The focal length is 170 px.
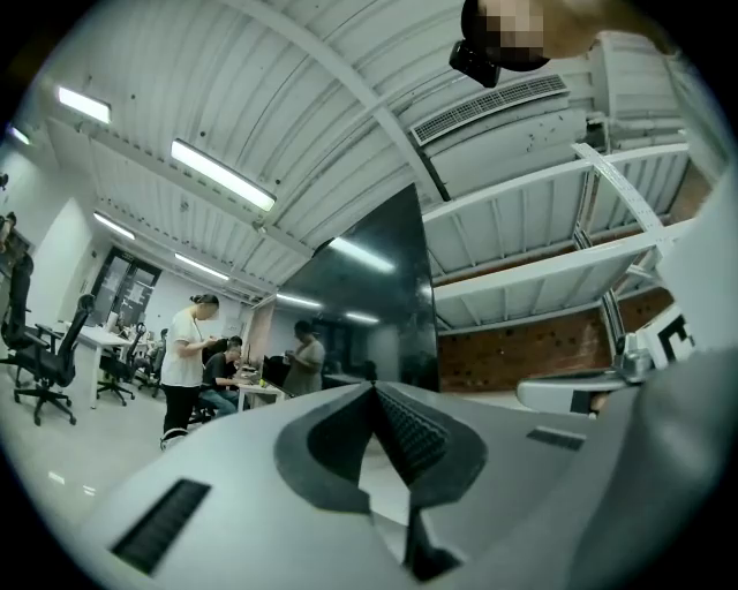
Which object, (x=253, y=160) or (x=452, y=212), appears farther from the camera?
(x=253, y=160)

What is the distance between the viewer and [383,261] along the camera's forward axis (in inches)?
19.40

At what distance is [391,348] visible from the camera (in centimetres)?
38.1

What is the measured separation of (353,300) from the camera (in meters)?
0.535

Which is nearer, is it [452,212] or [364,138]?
[452,212]

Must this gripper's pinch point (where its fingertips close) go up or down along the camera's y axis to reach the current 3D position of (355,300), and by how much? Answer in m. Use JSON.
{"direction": "up", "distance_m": 0.044}

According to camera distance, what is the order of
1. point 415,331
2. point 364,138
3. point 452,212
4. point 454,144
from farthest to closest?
point 364,138, point 454,144, point 452,212, point 415,331

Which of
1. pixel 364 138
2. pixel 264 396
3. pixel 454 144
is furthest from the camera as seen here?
pixel 264 396

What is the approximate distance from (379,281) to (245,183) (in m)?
1.660

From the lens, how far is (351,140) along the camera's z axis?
1.214 metres

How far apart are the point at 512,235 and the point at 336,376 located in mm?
1142

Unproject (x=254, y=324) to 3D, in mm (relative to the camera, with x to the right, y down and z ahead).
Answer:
(-3218, 762, 4334)

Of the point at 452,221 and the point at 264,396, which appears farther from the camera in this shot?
the point at 264,396

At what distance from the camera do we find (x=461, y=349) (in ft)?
3.444

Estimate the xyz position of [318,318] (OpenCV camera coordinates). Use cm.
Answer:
(-19.6, 8.3, 65.6)

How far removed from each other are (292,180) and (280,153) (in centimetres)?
31.3

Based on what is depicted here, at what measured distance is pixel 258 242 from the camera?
256.4 cm

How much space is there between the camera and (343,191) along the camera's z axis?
1731 mm

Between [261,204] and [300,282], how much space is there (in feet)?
3.839

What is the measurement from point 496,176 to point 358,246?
140.2 centimetres

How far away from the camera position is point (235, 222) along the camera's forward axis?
83.72 inches

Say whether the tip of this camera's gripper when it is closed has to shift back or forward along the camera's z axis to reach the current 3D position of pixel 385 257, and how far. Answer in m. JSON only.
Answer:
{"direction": "forward", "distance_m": 0.379}

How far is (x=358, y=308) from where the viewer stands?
507 millimetres

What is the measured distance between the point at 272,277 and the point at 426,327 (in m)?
4.094

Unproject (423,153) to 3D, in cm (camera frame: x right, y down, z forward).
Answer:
(42.1, -111.8, 110.0)

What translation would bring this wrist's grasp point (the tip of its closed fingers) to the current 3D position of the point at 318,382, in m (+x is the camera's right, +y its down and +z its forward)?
(-0.178, 0.232, 0.430)

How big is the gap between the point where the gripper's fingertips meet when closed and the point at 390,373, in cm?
27.7
